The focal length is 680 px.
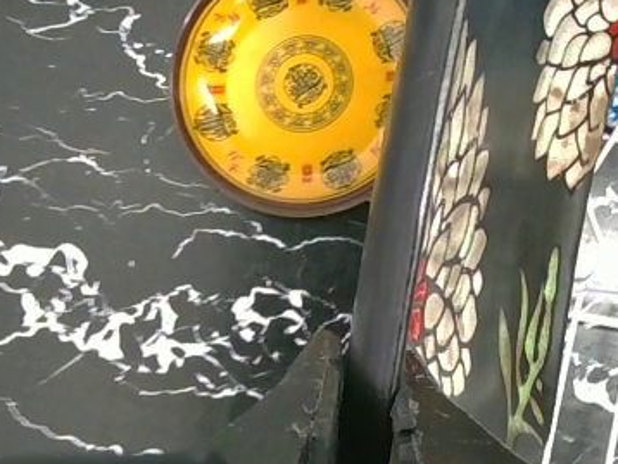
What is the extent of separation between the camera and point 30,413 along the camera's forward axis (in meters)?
0.402

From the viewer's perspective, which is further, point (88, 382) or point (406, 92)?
point (88, 382)

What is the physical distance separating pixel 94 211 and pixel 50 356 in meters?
0.088

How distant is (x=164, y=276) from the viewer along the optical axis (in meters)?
0.393

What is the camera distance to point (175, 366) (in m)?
0.386

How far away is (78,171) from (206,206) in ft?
0.266

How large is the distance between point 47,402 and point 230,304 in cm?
12.3

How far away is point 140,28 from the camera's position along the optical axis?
16.25 inches

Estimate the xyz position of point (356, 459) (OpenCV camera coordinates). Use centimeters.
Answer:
(0.8, 3.9, 11.2)

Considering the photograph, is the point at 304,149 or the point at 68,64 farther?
the point at 68,64

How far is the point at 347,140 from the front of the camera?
376 mm

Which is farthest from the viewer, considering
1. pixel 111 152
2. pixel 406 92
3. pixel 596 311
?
pixel 111 152

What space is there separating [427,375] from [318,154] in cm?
27.3

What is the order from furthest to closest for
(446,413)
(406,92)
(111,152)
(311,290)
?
(111,152)
(311,290)
(406,92)
(446,413)

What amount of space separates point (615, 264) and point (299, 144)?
0.184 meters

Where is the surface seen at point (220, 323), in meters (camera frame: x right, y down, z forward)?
(-0.049, 0.052, 0.384)

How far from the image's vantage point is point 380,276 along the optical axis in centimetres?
11.5

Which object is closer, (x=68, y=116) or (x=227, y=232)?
(x=227, y=232)

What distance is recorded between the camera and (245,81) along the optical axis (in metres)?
0.391

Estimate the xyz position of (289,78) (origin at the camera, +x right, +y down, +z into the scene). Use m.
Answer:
(-0.010, -0.086, 0.386)

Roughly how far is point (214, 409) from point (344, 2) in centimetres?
23.9

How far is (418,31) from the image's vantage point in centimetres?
11.9

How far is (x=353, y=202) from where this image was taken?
36.5cm
